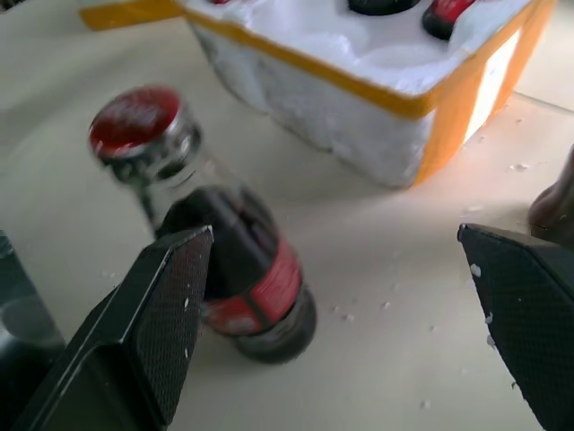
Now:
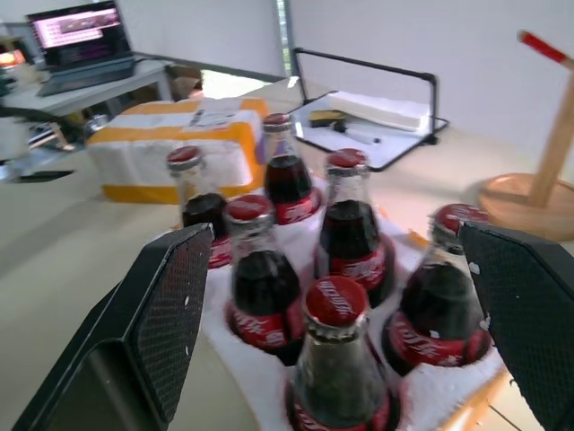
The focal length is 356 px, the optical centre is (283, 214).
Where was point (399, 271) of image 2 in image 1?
out of view
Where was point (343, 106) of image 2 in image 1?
out of view
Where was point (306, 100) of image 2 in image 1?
out of view
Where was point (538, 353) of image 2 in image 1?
on the gripper
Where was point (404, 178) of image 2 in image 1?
out of view
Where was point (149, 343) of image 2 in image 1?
on the gripper
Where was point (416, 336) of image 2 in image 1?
out of view
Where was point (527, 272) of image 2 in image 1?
on the gripper
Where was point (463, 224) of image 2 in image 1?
on the gripper
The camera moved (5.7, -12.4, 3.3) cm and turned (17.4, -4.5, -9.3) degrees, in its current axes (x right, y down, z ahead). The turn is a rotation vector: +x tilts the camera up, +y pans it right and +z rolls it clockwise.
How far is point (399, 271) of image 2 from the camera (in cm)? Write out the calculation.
Match in image 1: out of view, so can't triangulate
Depth by eye ~ 25.9 cm
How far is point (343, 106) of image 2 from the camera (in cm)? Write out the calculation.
Match in image 1: out of view, so can't triangulate
Depth by eye ~ 62.0 cm
